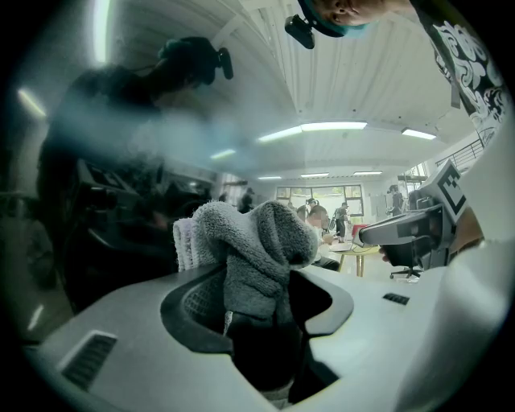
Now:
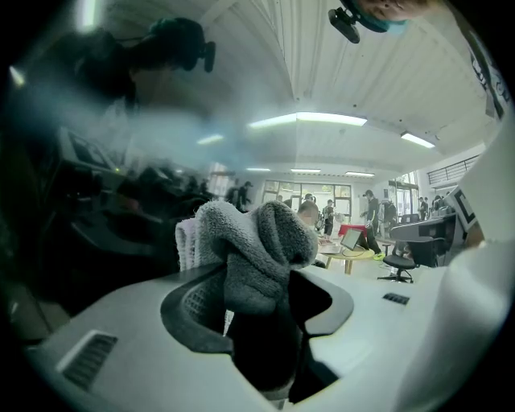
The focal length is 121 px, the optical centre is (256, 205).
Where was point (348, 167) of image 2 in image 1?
[356, 168]
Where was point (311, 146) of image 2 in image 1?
[317, 152]
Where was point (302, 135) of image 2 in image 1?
[307, 143]
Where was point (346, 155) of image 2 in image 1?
[352, 156]
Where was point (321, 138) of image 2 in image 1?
[326, 143]
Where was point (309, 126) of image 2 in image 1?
[313, 134]
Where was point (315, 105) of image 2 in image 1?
[316, 114]
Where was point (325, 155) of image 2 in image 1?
[332, 158]
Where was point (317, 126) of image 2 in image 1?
[321, 133]
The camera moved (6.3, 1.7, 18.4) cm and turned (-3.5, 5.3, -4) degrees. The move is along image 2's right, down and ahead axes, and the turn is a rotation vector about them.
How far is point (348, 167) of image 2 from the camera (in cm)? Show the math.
In image 1: (356, 168)
Lens distortion: too large to triangulate
Depth ≈ 361.7 cm
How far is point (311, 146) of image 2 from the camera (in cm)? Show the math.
In image 1: (317, 152)
Lens distortion: too large to triangulate
Depth ≈ 312.7 cm
